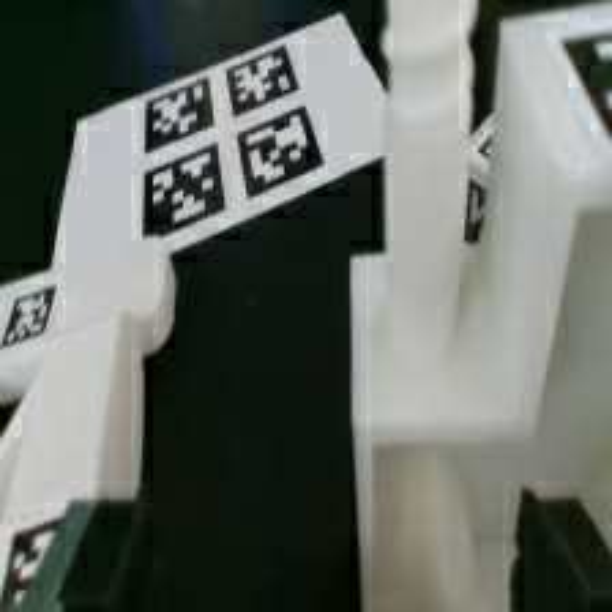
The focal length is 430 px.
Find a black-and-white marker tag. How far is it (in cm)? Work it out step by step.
Pixel: (269, 77)
Endpoints: (229, 94), (289, 68)
Apparent span = √((289 - 229)² + (94 - 68)²) = 65 px
True span ≈ 4.5 cm
Depth = focal length · true span / apparent span = 430 · 4.5 / 65 = 29.8 cm
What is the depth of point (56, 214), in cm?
26.9
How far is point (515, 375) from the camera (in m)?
0.081
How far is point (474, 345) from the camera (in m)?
0.089
